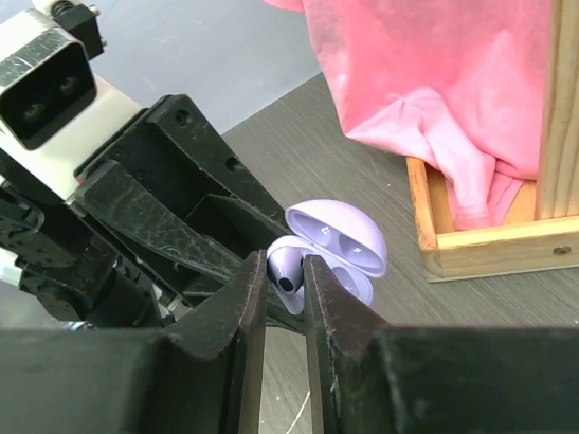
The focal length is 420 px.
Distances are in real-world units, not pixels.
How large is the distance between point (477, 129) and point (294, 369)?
291mm

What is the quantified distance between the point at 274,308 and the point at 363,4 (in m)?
0.309

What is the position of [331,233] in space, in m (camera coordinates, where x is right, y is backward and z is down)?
(0.017, -0.166, 0.007)

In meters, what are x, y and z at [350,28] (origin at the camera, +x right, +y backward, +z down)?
(0.057, -0.380, -0.174)

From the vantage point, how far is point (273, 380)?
377 millimetres

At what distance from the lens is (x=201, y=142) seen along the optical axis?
196 millimetres

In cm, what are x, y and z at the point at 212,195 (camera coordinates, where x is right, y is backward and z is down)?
(-4.0, -21.4, -1.1)

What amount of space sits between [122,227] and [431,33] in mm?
348

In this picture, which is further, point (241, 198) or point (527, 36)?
point (527, 36)

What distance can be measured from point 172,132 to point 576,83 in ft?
0.741

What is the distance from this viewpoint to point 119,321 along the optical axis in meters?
0.437

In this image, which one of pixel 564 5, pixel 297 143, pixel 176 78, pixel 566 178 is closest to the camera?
pixel 564 5

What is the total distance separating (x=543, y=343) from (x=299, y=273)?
11.3 centimetres

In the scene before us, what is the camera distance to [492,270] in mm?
355

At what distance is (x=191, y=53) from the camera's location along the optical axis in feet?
2.049

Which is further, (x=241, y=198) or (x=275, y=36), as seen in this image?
(x=275, y=36)

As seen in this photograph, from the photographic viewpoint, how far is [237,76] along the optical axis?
2.212 ft

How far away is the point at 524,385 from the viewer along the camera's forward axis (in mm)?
31

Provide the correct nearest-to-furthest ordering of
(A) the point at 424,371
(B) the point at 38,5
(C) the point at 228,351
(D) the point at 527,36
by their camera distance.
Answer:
(A) the point at 424,371 < (C) the point at 228,351 < (B) the point at 38,5 < (D) the point at 527,36

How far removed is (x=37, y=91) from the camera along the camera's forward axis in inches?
6.16

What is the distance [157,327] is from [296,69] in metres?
0.473

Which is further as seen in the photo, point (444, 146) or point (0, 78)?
point (444, 146)

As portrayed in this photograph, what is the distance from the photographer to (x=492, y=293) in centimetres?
35.4
